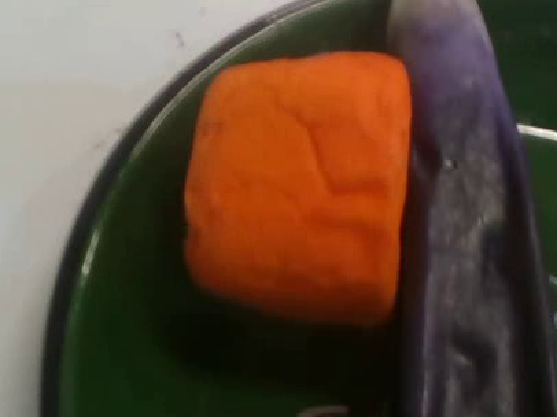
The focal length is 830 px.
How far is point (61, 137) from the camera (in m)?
0.231
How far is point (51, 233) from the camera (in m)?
0.218
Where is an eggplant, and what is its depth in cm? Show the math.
Position in the image: (479, 398)
Edges: (403, 226), (535, 222)
Size in the image = √((535 − 403)² + (226 − 222)²) = 132 px
Real size ≈ 2.6 cm
Distance from the camera = focal length × real size ÷ size in the image = 830 × 2.6 ÷ 132 = 16.3 cm
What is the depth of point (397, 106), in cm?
16.5
